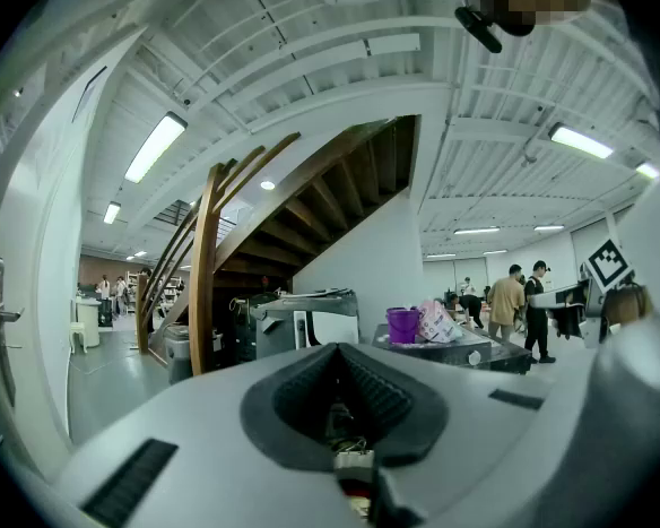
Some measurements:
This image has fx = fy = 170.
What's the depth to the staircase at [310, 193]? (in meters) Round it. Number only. 1.37
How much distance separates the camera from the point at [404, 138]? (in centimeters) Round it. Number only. 133
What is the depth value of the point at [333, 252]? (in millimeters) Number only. 2319
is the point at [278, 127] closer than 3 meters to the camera Yes.
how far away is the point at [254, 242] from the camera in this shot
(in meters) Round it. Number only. 1.51
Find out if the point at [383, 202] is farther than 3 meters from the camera No.
